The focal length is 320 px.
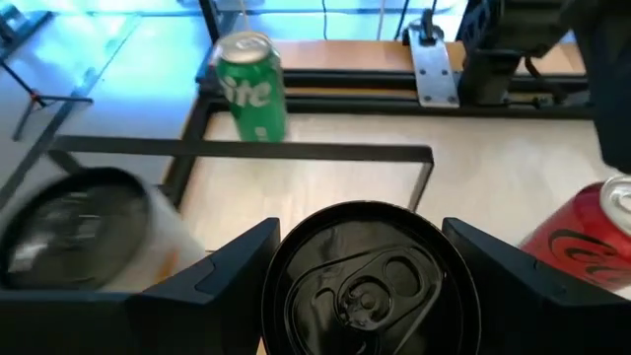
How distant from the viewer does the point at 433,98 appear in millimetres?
409

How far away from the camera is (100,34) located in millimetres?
2078

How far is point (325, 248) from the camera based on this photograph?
89mm

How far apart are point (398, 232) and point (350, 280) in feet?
0.062

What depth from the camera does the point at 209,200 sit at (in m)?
0.352

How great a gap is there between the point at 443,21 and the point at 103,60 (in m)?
2.089

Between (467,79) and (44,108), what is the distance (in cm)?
206.7

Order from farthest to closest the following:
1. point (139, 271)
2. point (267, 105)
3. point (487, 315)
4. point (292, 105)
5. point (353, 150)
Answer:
point (292, 105) > point (267, 105) > point (353, 150) > point (139, 271) > point (487, 315)

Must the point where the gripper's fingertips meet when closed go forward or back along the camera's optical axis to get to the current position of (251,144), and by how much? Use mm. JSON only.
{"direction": "forward", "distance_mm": 54}

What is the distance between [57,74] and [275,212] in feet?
7.181

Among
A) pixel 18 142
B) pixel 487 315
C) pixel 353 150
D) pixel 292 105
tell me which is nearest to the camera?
pixel 487 315

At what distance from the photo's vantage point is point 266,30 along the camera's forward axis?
206.2 centimetres

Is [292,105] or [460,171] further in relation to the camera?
[292,105]

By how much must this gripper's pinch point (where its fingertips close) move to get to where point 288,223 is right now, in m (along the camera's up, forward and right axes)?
(-0.026, 0.224, -0.042)

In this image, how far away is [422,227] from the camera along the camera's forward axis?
0.087m

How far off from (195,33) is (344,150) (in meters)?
2.254

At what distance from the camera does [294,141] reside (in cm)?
39.9

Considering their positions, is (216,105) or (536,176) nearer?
(536,176)

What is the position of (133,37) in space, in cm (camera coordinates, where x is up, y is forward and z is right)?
(91.9, 203.4, -119.1)

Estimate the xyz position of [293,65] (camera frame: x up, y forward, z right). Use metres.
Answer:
(0.175, 0.485, -0.038)

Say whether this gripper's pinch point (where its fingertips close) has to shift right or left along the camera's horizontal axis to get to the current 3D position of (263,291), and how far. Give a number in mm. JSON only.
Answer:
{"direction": "left", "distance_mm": 24}

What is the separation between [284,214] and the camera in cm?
34.0

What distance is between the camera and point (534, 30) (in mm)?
315

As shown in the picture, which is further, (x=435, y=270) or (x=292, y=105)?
(x=292, y=105)

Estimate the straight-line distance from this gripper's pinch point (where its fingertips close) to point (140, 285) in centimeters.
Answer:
7.5

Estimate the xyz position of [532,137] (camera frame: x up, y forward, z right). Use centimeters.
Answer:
(5.3, 39.2, 26.6)

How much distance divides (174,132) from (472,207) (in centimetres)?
150.5
